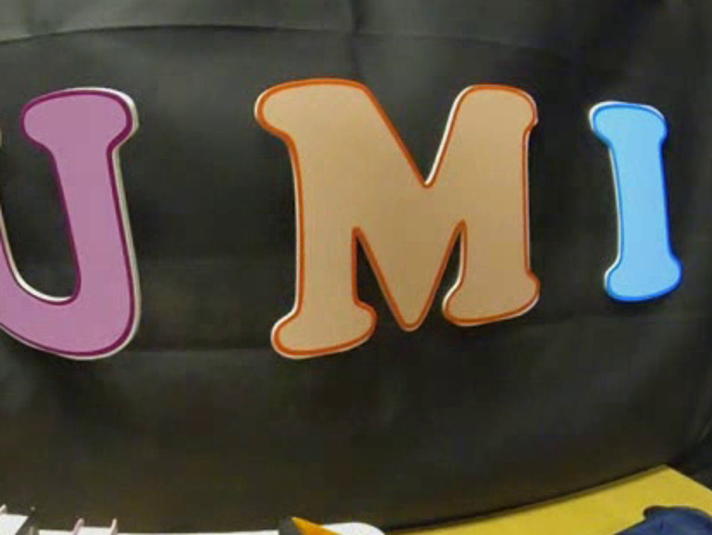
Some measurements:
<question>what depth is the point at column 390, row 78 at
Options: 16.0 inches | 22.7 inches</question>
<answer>22.7 inches</answer>
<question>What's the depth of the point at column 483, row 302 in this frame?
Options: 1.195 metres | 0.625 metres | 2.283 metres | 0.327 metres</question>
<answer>0.625 metres</answer>
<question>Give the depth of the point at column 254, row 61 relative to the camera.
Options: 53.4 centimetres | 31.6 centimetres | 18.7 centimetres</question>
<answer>53.4 centimetres</answer>
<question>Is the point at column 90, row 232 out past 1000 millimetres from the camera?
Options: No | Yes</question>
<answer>No</answer>
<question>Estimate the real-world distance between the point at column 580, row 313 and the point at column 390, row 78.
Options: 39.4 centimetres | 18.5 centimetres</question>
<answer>39.4 centimetres</answer>
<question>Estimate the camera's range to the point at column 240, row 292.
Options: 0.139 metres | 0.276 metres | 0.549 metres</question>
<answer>0.549 metres</answer>
